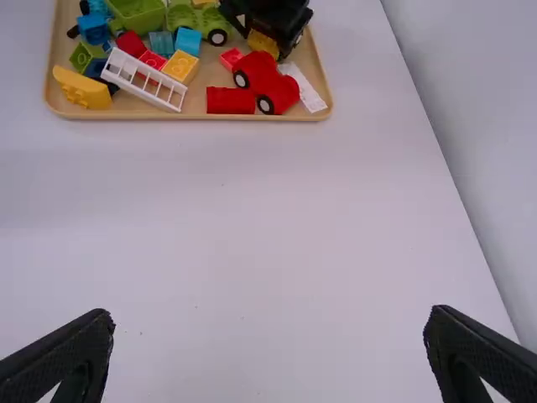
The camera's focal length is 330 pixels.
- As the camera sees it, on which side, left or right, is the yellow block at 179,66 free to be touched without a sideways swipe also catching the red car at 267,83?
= left
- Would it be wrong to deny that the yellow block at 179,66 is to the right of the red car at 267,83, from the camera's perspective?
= no
